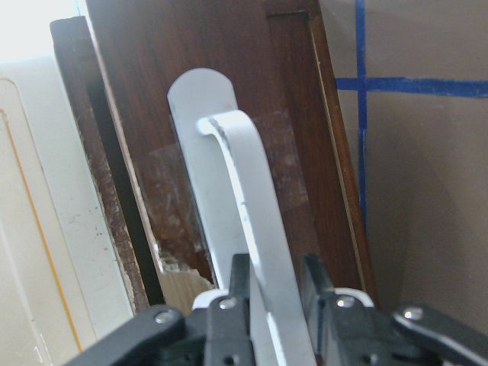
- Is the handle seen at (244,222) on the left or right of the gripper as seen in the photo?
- Left.
